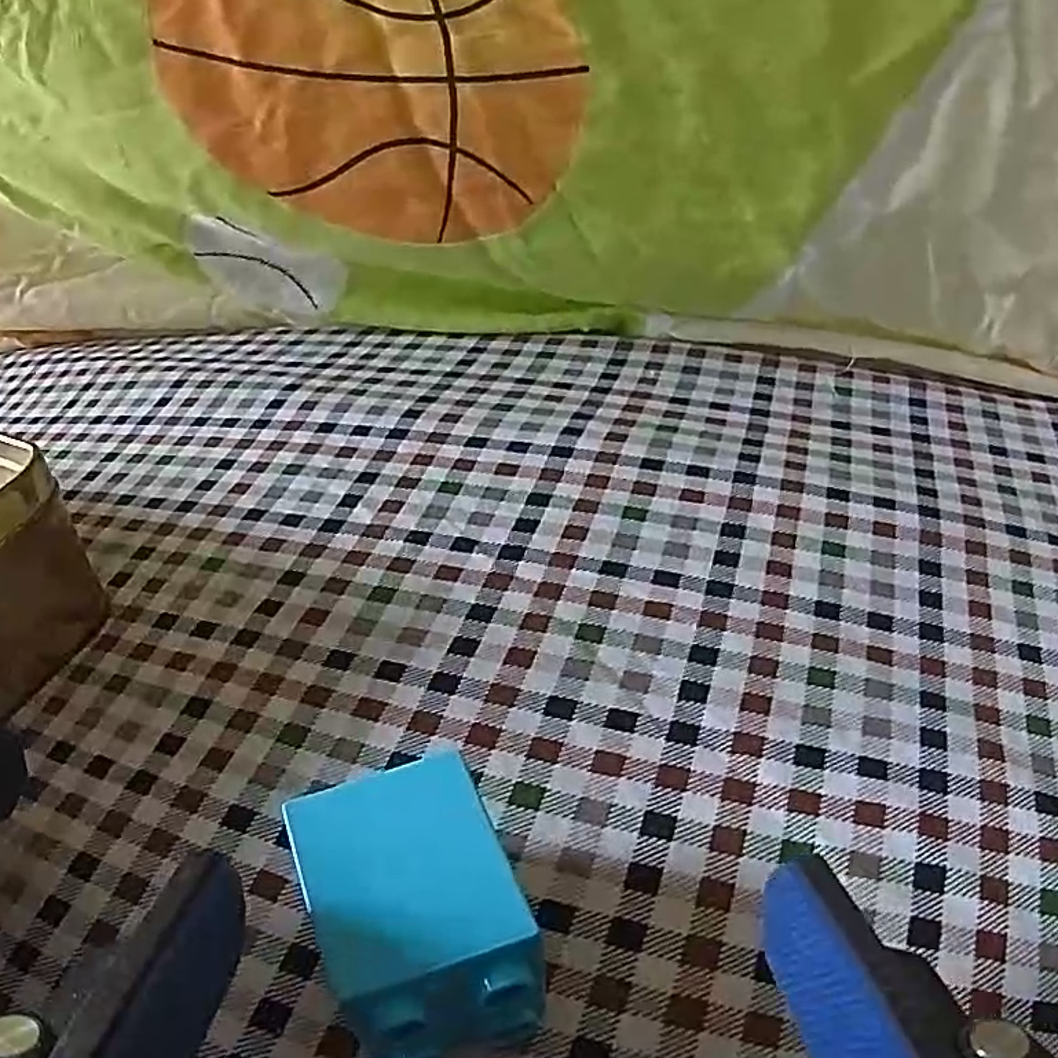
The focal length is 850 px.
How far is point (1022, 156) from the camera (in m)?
0.199
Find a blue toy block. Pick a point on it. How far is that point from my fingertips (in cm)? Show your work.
Where the fingertips would meet: pixel (507, 873), depth ≈ 12.9 cm
Blue toy block: pixel (424, 926), depth ≈ 11.6 cm
Forward = object depth − fingertip depth = 11.6 − 12.9 = -1.3 cm
Right of the fingertips ≈ -1.2 cm
Down from the fingertips ≈ 0.4 cm
Distance = √(forward² + right² + down²) = √((-1.3)² + (-1.2)² + 0.4²) = 1.8 cm
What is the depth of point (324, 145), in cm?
25.3
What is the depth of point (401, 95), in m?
0.236
